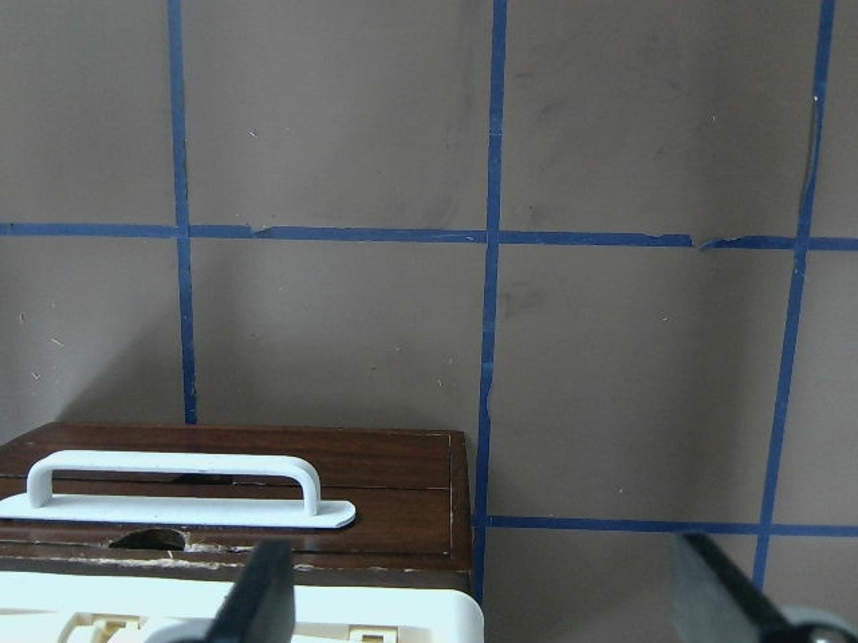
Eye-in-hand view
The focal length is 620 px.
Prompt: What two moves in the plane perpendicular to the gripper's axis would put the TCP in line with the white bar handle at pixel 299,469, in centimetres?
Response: In the gripper's own frame, pointing the fingers straight at the white bar handle at pixel 299,469 calls for a shift of 8.7 cm to the left and 4.2 cm down.

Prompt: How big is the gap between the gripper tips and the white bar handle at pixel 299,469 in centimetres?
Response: The fingertips are 20.3 cm from the white bar handle at pixel 299,469.

